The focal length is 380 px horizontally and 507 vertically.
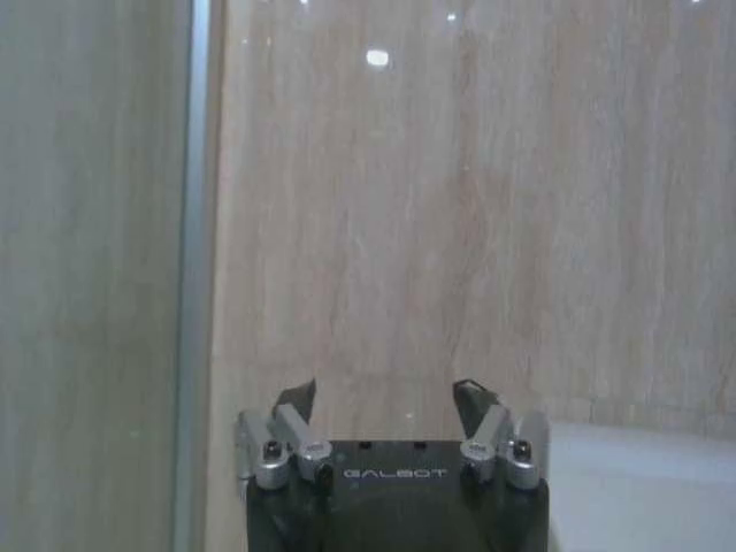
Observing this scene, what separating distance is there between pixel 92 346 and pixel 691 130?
34.31 inches

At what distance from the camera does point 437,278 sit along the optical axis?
54.1 centimetres

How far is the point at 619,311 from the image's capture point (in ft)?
1.77

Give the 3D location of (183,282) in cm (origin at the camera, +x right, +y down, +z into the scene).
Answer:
(-25.9, -0.1, 51.8)

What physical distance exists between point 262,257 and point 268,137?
131mm

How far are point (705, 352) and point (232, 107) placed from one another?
738mm

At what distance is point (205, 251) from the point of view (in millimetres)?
532

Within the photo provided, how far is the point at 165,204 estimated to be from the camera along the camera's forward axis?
1.656 ft

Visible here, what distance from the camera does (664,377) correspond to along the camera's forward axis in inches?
21.26

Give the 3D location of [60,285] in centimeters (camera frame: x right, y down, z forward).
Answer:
(-42.5, 0.2, 51.2)

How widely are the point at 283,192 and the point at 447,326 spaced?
0.918 feet

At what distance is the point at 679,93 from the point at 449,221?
350mm

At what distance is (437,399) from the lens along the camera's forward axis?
0.55m

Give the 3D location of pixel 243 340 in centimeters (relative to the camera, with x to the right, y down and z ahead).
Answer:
(-18.8, 6.3, 55.1)

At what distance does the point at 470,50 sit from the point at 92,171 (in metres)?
0.55

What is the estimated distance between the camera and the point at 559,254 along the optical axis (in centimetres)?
53.7

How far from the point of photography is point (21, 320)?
0.51 m

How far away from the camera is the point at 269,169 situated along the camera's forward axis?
1.792 ft
